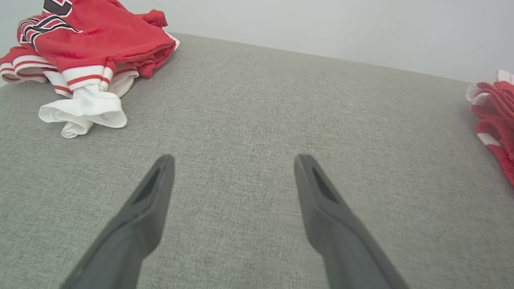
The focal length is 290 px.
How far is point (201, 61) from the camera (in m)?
0.376
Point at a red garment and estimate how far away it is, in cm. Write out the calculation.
Location: (86, 34)
Endpoints: (34, 15), (155, 67)
Apparent size = √((155 - 34)² + (67 - 15)²) = 132 px
Physical size ≈ 15.1 cm
Depth = focal length × physical size / apparent size = 290 × 15.1 / 132 = 33.2 cm
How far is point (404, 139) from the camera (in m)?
0.266
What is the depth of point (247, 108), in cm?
28.9
